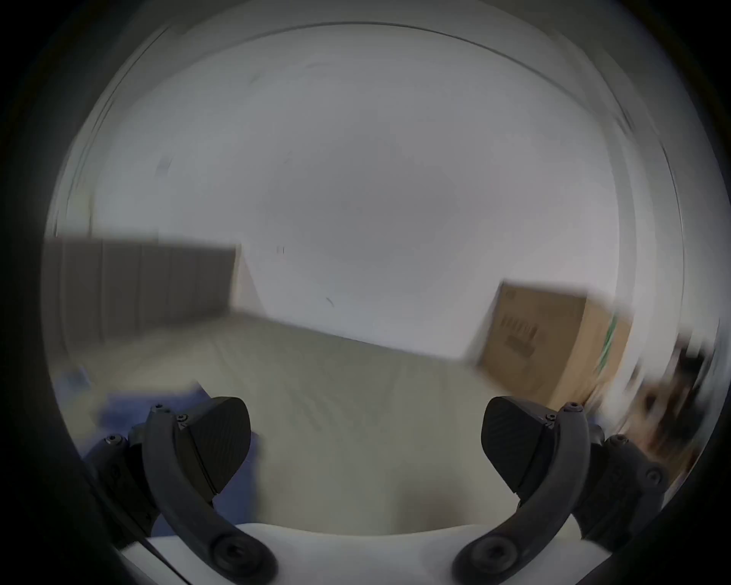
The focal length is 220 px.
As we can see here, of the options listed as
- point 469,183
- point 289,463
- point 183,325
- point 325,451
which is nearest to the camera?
point 289,463

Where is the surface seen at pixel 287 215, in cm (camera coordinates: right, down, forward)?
(-43.6, -43.2, 109.7)

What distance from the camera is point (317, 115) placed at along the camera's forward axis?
1022mm

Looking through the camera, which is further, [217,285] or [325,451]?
[217,285]

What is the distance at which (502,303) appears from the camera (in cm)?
106.2

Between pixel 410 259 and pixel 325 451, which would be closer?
pixel 325 451

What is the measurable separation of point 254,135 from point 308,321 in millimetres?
1267

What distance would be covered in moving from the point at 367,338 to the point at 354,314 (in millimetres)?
149

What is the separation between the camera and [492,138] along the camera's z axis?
98.4 cm

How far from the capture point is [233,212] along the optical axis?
1.100 meters

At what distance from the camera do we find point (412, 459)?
1.247ft

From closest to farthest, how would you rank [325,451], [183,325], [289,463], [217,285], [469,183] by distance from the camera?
[289,463] < [325,451] < [183,325] < [217,285] < [469,183]

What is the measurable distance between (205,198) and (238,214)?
0.341 m

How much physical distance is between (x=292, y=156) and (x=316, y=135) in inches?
7.78

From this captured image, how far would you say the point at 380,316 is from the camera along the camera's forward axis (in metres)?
1.135

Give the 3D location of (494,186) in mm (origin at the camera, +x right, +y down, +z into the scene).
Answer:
(758, -633, 1025)

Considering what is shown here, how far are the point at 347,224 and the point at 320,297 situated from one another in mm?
414

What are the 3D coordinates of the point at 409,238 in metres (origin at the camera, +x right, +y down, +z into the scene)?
(0.228, -0.284, 1.087)

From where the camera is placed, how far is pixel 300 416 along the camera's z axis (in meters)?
0.439

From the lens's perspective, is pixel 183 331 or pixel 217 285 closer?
pixel 183 331

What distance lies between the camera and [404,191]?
41.72 inches

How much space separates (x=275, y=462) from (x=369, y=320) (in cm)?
88.5

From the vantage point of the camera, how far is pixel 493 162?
100.6 centimetres
